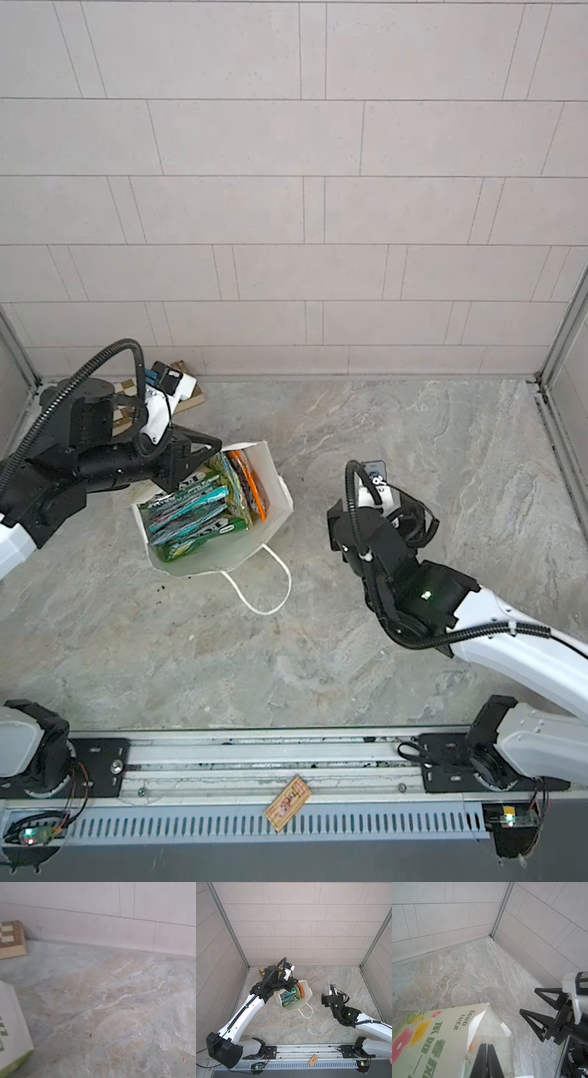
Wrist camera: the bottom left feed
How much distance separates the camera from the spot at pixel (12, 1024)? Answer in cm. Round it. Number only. 30
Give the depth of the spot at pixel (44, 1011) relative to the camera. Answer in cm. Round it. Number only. 41
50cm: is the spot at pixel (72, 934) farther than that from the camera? Yes
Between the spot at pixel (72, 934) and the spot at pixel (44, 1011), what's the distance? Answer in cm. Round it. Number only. 27
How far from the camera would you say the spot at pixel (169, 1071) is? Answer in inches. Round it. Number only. 11
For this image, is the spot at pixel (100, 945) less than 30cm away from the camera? No
